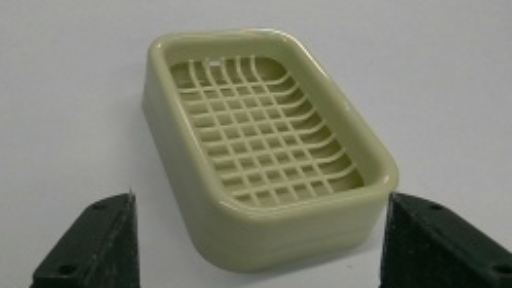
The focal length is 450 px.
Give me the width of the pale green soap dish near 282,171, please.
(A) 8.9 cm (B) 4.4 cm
A
